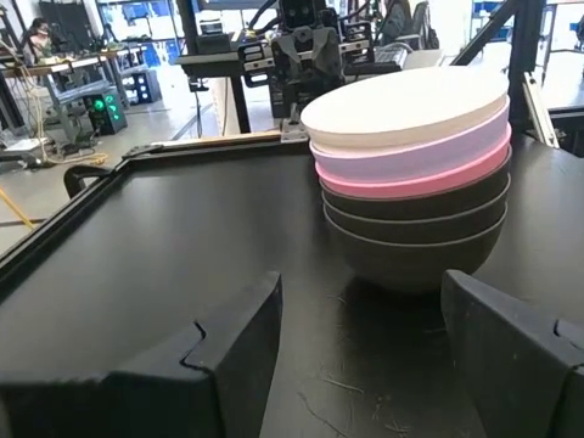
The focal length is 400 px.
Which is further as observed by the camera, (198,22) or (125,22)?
(125,22)

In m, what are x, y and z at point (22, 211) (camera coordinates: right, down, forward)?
(-2.051, -0.060, 3.184)

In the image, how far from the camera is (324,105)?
313mm

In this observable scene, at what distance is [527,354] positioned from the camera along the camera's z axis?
0.064 meters

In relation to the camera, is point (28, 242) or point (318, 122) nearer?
point (318, 122)

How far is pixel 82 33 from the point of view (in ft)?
15.272

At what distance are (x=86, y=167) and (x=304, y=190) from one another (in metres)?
0.384

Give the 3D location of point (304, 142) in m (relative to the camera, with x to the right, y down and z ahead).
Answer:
(0.026, -0.143, 0.746)

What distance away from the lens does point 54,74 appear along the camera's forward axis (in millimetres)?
4489

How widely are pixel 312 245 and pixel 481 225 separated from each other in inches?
8.28

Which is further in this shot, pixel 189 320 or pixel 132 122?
pixel 132 122

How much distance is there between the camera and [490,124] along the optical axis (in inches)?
9.47

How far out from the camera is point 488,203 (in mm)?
256

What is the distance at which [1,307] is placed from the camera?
1.344ft

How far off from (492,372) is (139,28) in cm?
601.8

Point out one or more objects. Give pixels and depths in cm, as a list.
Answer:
- pink bowl [424,183]: 24.3 cm

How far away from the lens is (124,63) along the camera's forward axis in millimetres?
5365

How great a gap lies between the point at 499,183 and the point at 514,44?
1.796ft
